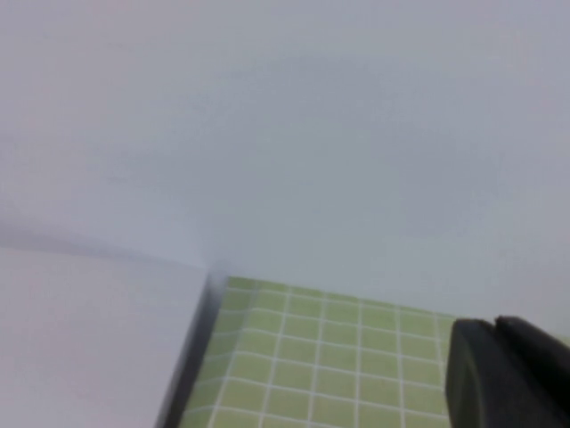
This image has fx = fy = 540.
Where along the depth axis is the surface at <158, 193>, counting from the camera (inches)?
About 25.8 inches.
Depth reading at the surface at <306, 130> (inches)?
About 22.9 inches.
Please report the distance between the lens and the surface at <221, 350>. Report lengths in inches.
About 25.3 inches.
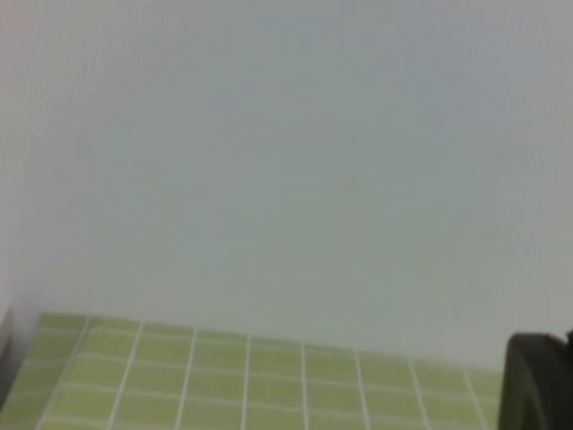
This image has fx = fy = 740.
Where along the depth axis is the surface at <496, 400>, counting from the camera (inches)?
About 26.2 inches.
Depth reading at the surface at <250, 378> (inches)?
About 25.6 inches.
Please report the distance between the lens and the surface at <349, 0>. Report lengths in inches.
About 21.2 inches.
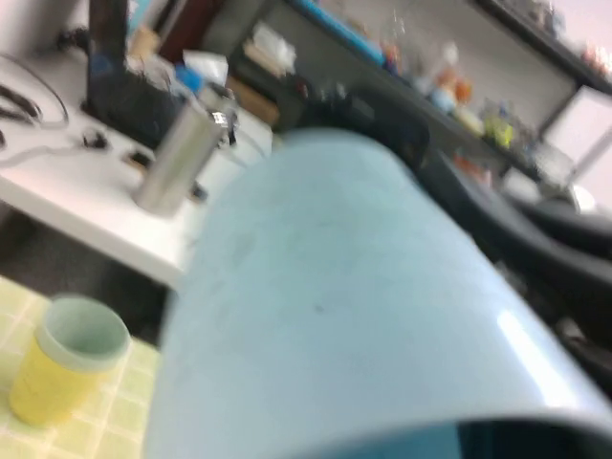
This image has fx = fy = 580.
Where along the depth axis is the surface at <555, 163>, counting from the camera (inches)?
About 102.1 inches.
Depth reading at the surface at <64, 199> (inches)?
About 38.0 inches.
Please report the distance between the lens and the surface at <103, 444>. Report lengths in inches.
About 23.0 inches.
